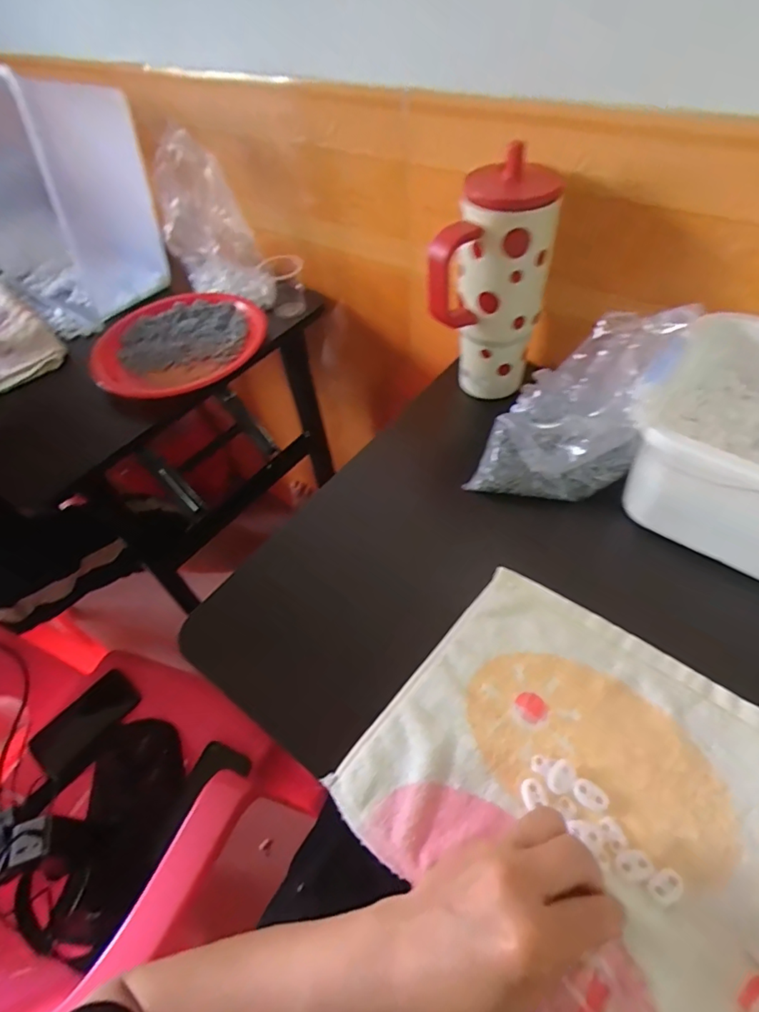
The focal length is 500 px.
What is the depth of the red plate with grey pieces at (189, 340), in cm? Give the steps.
Edges: (90, 376), (264, 313)
True size ≈ 25.6 cm
Apparent size = √((264 − 90)² + (376 − 313)²) = 185 px
Depth = focal length × true size / apparent size = 500 × 25.6 / 185 = 69.2 cm
